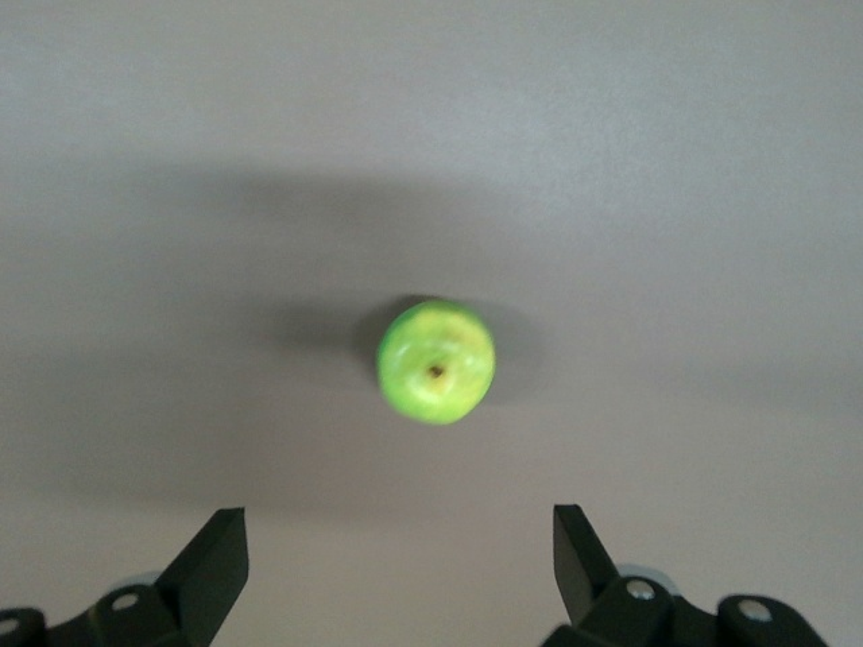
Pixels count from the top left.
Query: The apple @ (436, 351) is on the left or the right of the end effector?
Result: right
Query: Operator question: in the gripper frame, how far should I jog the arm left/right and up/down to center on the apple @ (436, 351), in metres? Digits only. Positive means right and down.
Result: [0.013, -0.024]
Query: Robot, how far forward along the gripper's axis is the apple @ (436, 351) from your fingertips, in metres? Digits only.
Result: 0.169
